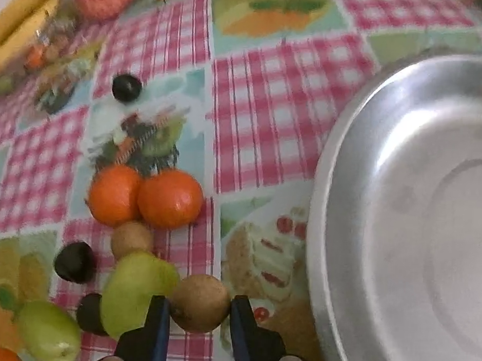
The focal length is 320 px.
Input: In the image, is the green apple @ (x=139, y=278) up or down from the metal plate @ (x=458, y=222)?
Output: Down.
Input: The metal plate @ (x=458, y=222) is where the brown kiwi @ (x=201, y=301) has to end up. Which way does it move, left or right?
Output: Right.
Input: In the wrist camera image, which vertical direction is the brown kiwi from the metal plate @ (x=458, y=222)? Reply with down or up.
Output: Down.
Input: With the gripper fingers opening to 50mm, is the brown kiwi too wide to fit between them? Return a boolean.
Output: False
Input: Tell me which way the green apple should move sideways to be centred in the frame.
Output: Right.
